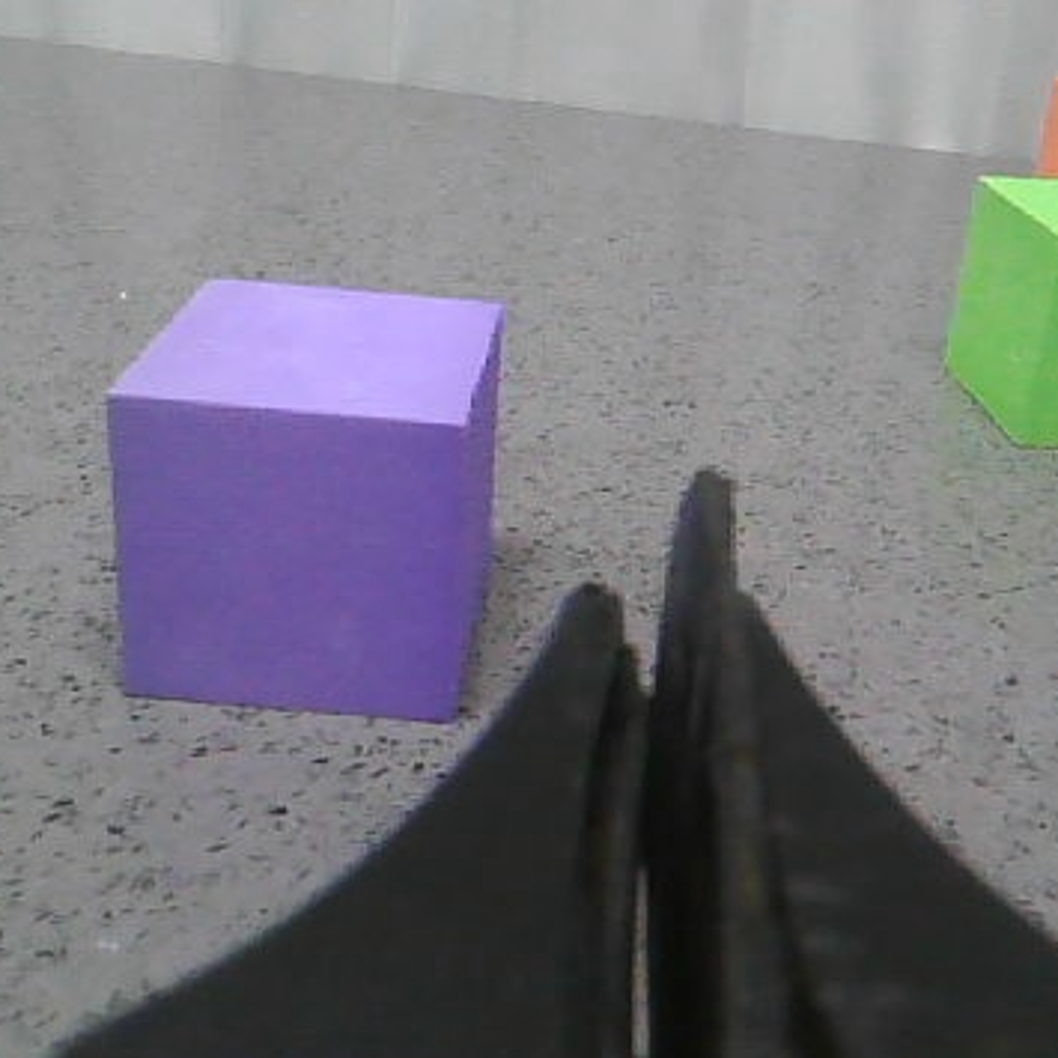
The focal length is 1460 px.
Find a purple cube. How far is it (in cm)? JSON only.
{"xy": [299, 427], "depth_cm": 24.3}
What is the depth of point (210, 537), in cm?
24.8
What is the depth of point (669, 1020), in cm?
9.0
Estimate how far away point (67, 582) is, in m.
0.295
